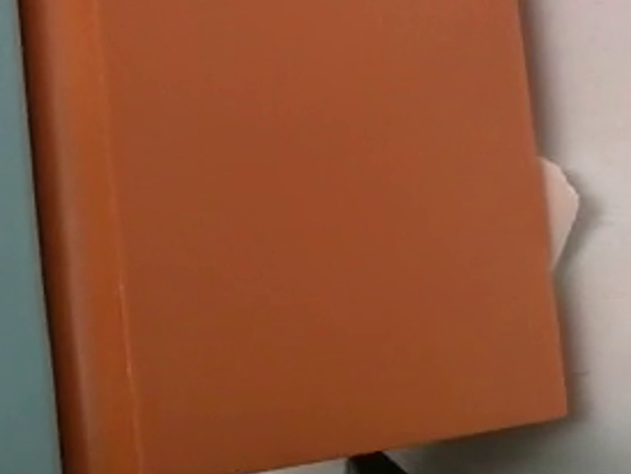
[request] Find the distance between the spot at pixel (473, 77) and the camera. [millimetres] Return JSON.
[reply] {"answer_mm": 119}
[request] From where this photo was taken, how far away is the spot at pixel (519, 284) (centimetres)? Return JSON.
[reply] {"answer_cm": 11.8}
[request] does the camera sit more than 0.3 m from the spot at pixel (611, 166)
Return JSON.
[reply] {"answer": false}
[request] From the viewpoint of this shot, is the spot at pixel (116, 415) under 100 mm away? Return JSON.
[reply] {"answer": true}
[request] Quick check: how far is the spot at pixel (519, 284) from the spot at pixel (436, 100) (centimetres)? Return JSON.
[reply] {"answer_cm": 2.5}
